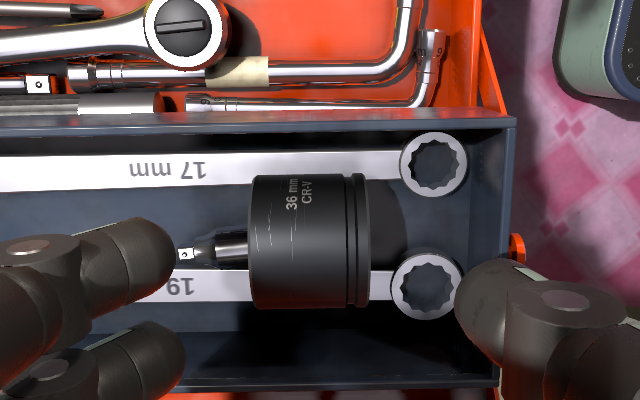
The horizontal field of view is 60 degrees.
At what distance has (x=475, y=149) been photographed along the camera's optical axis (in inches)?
8.52

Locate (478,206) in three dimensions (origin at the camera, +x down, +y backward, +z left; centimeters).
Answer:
(0.3, -21.4, -6.1)

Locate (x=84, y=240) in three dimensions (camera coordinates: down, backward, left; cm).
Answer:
(0.9, -13.0, 5.5)

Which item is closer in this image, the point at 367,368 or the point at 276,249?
the point at 276,249

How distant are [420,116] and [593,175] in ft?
3.401

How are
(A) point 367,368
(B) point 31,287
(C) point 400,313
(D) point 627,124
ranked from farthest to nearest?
(D) point 627,124
(C) point 400,313
(A) point 367,368
(B) point 31,287

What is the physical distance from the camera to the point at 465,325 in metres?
0.142

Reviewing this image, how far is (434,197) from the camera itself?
21.7 centimetres

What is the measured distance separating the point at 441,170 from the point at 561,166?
3.161 ft

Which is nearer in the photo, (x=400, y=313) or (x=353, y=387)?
(x=353, y=387)

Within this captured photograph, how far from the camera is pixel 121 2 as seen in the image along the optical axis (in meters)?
0.251

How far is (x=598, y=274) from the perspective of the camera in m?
1.142

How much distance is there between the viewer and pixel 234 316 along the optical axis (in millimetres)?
238

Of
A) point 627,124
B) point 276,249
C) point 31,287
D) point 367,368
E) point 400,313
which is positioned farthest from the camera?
point 627,124

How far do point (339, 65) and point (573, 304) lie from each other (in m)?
0.159

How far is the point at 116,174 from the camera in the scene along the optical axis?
0.216 m

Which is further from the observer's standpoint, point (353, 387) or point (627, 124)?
point (627, 124)

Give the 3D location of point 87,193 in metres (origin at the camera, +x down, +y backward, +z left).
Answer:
(-0.003, -0.225, 0.094)

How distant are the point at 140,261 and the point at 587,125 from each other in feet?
3.599

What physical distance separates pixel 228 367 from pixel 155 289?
0.266 feet

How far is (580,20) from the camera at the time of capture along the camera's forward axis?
882mm

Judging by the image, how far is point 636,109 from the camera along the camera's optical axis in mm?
1059

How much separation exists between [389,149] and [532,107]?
36.91 inches
